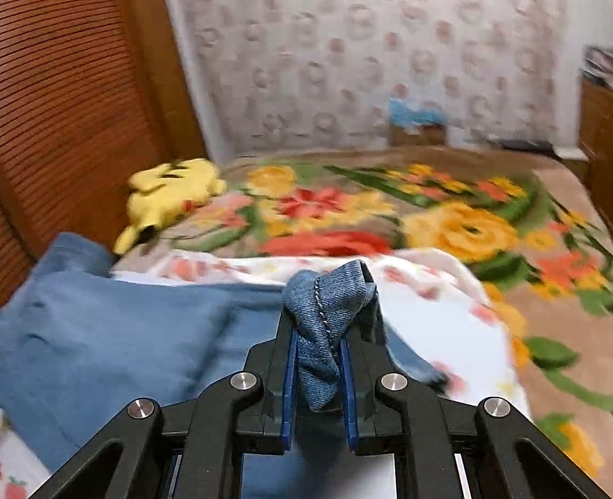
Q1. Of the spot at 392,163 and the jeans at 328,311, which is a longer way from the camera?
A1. the spot at 392,163

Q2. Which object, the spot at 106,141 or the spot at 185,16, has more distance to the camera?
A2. the spot at 185,16

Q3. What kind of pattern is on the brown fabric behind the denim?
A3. Large, colourful flowers and green leaves

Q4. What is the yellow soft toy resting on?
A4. The yellow soft toy is on the flower-patterned fabric.

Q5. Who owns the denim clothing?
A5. I can't tell from the photo who owns the denim clothing.

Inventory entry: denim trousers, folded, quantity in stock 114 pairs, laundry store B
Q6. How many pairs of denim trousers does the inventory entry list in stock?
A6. 114 pairs

